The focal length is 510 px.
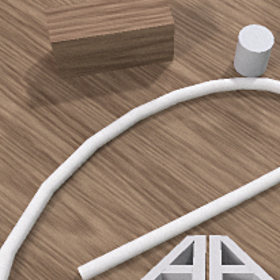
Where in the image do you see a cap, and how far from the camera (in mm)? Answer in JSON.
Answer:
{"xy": [253, 51], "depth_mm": 226}

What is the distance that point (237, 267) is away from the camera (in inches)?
4.30

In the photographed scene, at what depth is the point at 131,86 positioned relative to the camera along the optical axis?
0.24m

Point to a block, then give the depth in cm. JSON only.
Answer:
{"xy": [110, 34], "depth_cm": 22.5}

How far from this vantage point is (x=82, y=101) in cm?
23.8

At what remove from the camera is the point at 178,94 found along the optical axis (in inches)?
9.11

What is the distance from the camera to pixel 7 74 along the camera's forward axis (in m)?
0.25
